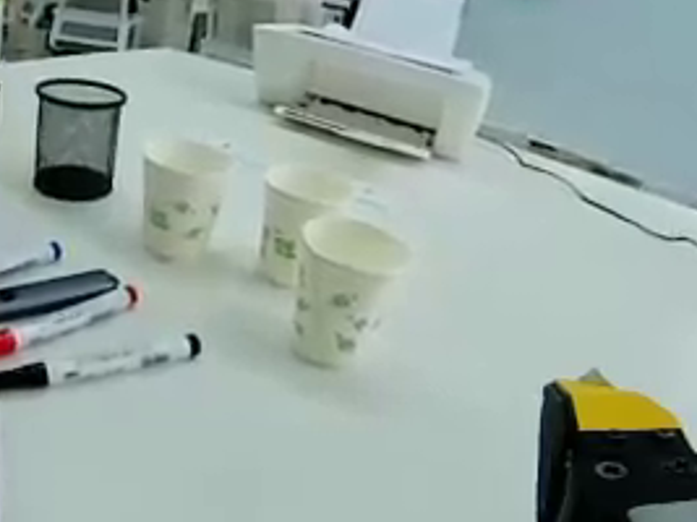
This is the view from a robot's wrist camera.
For this image, determine the depth of the spot at (609, 238). I need it in cm. Answer: Depth: 75.9 centimetres.
how far is the spot at (609, 238) from the spot at (358, 395) in real life
I need it in cm. Answer: About 56.8 centimetres, straight-line.
Given the spot at (358, 395) and the spot at (653, 58), return the one closer to the camera. Answer: That would be the spot at (358, 395).
what is distance of the spot at (210, 416) to the camera
I need it in cm. Answer: Close to 29.9 centimetres.
What is the distance between the camera and the spot at (398, 251)? I need it in cm. Answer: Roughly 36.7 centimetres from the viewpoint.
